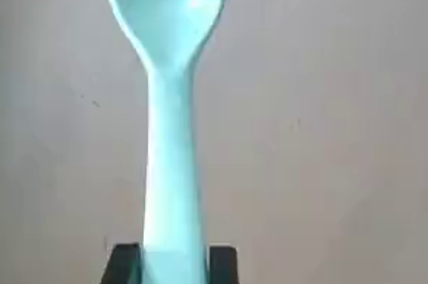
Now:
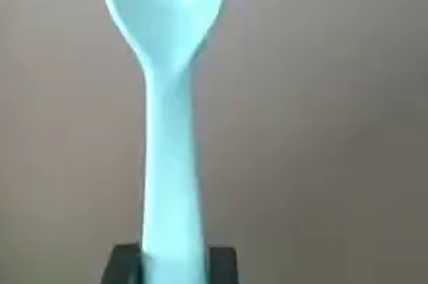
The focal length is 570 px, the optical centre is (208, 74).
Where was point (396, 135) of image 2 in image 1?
out of view
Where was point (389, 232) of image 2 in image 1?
out of view
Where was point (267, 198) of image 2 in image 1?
out of view
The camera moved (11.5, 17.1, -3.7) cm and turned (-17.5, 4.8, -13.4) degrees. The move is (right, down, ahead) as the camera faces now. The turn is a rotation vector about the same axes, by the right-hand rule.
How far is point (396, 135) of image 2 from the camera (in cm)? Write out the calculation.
In image 1: out of view, so can't triangulate
Depth by eye ≈ 31.3 cm
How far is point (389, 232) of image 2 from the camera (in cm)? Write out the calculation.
In image 1: out of view, so can't triangulate
Depth by eye ≈ 33.5 cm
